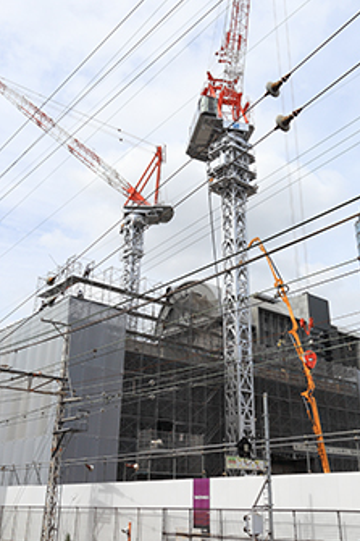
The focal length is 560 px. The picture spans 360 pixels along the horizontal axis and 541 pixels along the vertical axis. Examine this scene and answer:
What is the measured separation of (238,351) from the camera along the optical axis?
44192 mm

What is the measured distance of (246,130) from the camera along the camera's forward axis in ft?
169

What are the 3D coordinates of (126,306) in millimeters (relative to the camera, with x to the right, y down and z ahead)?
(-4298, 2810, 45712)

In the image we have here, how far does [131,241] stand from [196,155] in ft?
72.5

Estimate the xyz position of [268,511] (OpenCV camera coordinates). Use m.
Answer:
(3.01, 8.04, 19.37)

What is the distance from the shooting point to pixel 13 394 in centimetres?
4479

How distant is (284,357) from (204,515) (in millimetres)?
35669

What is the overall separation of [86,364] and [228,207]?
65.1ft

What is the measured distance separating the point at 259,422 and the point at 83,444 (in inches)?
814

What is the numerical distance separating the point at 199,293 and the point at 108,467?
70.4 feet

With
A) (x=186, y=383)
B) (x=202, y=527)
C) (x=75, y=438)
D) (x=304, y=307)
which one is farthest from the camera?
(x=304, y=307)

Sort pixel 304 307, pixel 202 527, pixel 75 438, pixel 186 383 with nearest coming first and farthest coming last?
pixel 202 527 → pixel 75 438 → pixel 186 383 → pixel 304 307

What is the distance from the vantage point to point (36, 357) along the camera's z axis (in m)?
43.8

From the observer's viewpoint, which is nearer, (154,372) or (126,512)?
(126,512)

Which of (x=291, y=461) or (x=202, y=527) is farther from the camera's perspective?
(x=291, y=461)

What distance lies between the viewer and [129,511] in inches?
1021

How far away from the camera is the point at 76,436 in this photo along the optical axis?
37756 mm

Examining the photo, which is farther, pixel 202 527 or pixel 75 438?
pixel 75 438

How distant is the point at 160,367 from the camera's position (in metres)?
44.3

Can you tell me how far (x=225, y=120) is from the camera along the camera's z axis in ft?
177

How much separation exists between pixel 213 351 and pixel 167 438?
347 inches

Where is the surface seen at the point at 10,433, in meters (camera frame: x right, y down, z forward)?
(-12.66, 12.11, 43.21)

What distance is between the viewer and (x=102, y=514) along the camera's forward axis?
1088 inches
